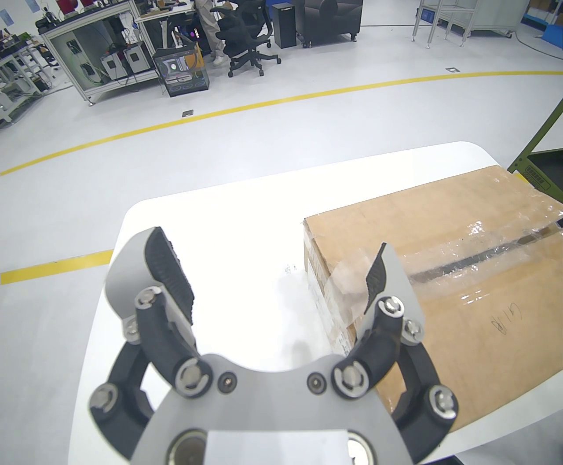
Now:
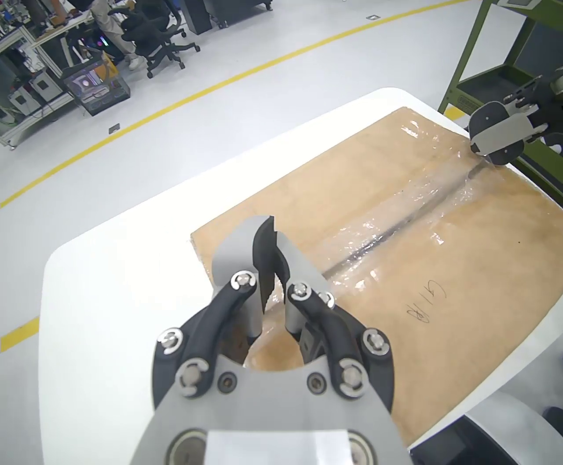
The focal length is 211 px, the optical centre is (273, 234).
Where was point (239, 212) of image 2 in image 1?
[349, 209]
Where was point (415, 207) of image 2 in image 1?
[505, 244]
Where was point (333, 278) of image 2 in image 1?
[432, 281]
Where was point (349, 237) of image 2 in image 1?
[447, 253]
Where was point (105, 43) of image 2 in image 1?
[197, 35]
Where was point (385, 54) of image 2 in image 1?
[458, 107]
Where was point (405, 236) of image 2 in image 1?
[494, 264]
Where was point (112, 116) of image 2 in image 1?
[188, 101]
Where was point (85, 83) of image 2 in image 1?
[173, 66]
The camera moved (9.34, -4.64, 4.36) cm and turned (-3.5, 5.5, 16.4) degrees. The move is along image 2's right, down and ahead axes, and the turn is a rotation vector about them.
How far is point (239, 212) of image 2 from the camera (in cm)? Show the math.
Same point in image 1: (349, 209)
Lens distortion: small
With the camera's turn undone = (349, 209) rotated by (3.5, -5.5, -16.4) degrees = (316, 179)
Shift in x = 316 − 239 = 77 px
Pixels from centre = 316 − 273 = 43 px
Depth = (focal length × move right − pixels from centre × move ahead) / shift = (211 × 9.34 − 43 × 4.36) / 77 = (1970.74 − 187.48) / 77 = 1783.26 / 77 = 23.2 cm
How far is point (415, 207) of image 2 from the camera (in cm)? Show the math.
Same point in image 1: (505, 244)
Lens distortion: too large to triangulate
Depth by eye ≈ 19.0 cm
